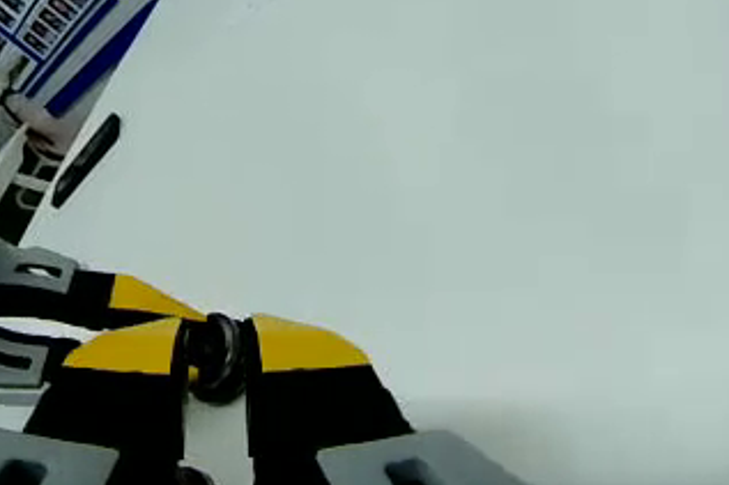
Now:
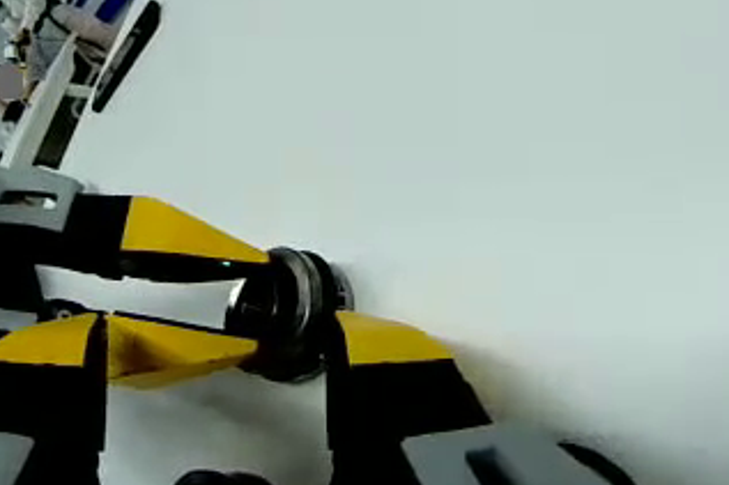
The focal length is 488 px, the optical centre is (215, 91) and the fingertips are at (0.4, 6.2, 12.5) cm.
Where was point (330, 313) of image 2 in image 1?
[250, 347]
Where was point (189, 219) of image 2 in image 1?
[159, 291]
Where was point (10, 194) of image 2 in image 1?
[23, 265]
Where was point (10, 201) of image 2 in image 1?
[23, 270]
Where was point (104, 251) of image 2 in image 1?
[94, 309]
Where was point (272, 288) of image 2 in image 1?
[209, 339]
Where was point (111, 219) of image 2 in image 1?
[101, 288]
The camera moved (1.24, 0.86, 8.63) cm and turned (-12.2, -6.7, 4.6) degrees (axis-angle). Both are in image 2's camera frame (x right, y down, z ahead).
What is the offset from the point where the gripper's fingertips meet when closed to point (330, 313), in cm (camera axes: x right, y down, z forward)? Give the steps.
Same point in image 1: (250, 347)
Lens distortion: too large to triangulate
Estimated depth ≈ 12.4 cm
Right of the camera ≈ 3.2 cm
Down from the camera ≈ 6.2 cm
Offset = (right, down, depth) - fingertips = (3.2, 6.2, 12.4) - (0.4, 6.2, 12.5) = (2.8, 0.0, -0.1) cm
Between the fingers? maybe
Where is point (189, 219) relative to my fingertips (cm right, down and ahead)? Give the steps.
Same point in image 1: (159, 291)
Lens distortion: too large to triangulate
Estimated depth ≈ 15.1 cm
Right of the camera = (x - centre x) * depth / focal length = (189 - 215) * 15.1 / 488 = -0.8 cm
Down from the camera = (y - centre y) * depth / focal length = (219 - 91) * 15.1 / 488 = 4.0 cm
Offset = (right, down, depth) - fingertips = (-0.8, 4.0, 15.1) - (0.4, 6.2, 12.5) = (-1.2, -2.2, 2.6) cm
Between the fingers? no
